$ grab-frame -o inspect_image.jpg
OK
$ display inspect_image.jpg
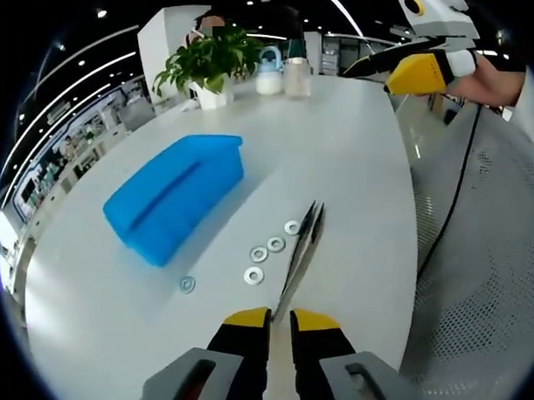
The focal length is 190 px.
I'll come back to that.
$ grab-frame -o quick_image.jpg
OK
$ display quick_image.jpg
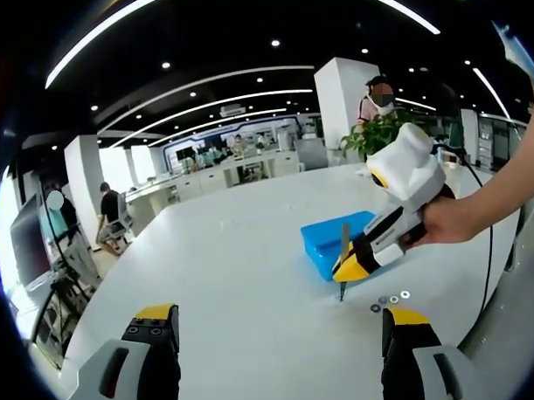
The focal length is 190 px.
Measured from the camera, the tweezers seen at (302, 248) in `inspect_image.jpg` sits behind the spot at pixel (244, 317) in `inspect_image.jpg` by 2.8 inches.
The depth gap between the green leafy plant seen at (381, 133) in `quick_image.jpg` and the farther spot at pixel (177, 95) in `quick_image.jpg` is 105.5 inches.
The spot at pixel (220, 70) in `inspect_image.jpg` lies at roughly 18.8 inches from the camera.
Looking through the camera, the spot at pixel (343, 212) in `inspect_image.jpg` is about 7.0 inches away.
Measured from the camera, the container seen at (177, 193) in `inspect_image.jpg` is 6.1 inches away.
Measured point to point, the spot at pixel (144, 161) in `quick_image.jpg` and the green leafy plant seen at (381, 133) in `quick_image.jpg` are 241.7 inches apart.
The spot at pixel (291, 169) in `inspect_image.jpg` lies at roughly 9.6 inches from the camera.
